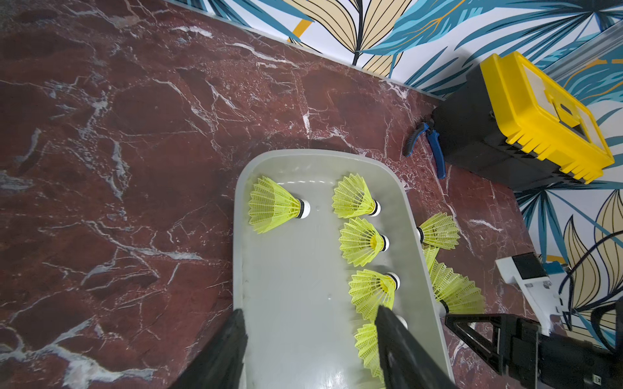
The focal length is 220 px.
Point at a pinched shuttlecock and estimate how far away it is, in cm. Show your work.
Location: (362, 242)
Edge pixels: (342, 254), (375, 229)
Size in the image = sqrt((375 - 342)**2 + (254 - 229)**2) = 41 px
Actual size ~ 6.1 cm
Depth = focal length * actual size / size in the image = 220 * 6.1 / 41 = 32.7 cm
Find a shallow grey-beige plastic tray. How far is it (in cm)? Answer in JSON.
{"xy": [293, 272], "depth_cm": 29.0}
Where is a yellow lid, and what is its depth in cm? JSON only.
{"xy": [543, 120], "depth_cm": 37.6}
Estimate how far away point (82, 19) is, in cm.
27.9
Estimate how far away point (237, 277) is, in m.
0.207
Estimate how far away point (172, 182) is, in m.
0.266
